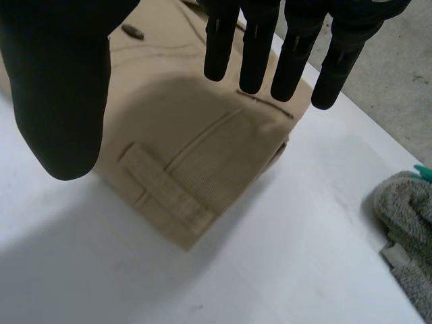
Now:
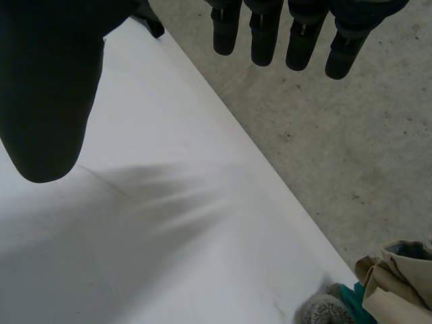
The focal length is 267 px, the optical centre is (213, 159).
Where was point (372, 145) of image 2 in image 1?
out of view
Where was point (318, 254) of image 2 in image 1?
[377, 147]
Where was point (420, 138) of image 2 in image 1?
out of view
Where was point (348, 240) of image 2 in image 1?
[411, 128]
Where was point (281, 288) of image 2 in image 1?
[341, 184]
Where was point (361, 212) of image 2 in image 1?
[425, 93]
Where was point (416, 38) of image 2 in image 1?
out of view
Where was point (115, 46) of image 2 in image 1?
out of view
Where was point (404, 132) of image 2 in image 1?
out of view
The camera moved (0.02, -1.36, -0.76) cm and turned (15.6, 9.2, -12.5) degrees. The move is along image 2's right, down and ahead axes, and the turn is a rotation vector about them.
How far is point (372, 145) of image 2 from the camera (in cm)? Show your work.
Same point in image 1: out of view, so can't triangulate
Estimated depth ≈ 56.3 cm
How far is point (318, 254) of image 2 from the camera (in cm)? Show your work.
Same point in image 1: (377, 147)
Lens distortion: small
Without the rotation = (377, 147) rotated by (-15.6, -9.2, 12.5) degrees = (319, 249)
Shift in y = 249 - 254 = -5 px, too small to triangulate
Estimated depth ≈ 48.2 cm
